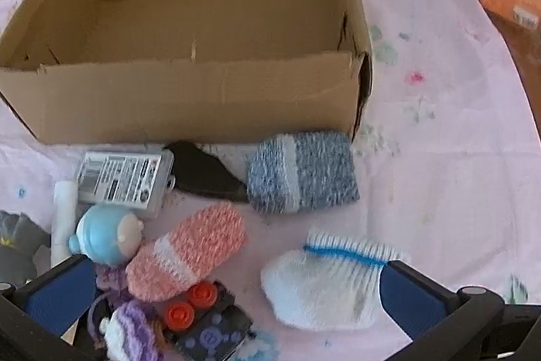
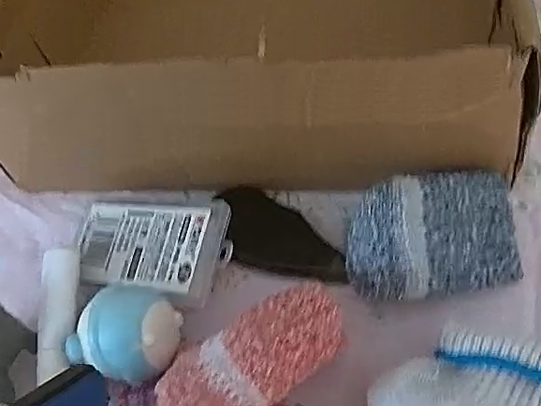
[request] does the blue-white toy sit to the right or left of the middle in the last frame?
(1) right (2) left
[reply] 2
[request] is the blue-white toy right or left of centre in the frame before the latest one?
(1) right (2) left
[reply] 2
